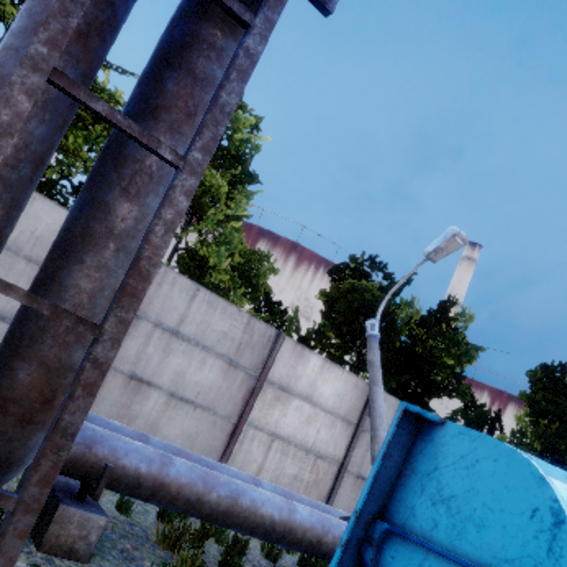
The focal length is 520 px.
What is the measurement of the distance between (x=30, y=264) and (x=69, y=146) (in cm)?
394

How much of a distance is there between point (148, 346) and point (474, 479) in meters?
5.43

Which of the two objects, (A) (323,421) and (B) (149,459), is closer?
(B) (149,459)

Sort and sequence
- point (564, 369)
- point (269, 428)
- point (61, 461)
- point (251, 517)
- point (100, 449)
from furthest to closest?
point (564, 369) > point (269, 428) > point (251, 517) > point (100, 449) > point (61, 461)

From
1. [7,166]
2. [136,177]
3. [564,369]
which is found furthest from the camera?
[564,369]

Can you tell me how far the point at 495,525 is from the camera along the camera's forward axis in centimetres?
437

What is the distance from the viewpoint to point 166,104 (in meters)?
3.50

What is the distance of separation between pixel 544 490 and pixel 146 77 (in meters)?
4.16

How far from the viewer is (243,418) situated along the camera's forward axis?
962 cm

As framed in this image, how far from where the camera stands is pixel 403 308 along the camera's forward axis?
19.1 metres

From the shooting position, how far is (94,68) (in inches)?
130

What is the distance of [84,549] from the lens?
5093 mm

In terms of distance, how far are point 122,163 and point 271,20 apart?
4.26ft

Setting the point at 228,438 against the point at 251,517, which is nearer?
the point at 251,517

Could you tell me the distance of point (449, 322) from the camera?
18270mm

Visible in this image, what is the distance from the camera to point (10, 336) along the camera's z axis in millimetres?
3104

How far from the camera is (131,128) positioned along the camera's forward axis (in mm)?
2852

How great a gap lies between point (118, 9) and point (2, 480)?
10.5 feet

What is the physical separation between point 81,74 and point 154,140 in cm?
79

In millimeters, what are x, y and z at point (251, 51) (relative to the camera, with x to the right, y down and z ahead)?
(-222, -1433, 3297)

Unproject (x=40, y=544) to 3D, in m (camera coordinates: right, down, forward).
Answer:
(-2.43, 2.60, 4.83)

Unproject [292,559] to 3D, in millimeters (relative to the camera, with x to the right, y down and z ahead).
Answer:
(108, 5135, 9730)

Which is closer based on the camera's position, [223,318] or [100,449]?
[100,449]
